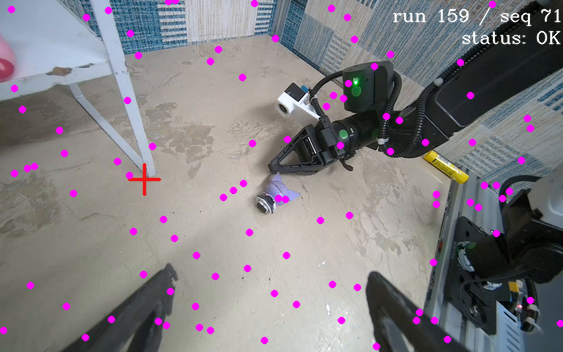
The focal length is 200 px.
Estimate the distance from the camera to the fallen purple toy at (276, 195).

0.295 metres

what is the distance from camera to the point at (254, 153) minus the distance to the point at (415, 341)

0.306 metres

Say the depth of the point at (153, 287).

0.082 metres

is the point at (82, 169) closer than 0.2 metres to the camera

no

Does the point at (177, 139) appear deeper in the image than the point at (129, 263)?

yes

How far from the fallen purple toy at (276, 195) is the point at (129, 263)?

0.193 metres

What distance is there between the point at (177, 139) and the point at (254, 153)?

0.134 metres

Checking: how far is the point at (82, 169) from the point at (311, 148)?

0.327 metres

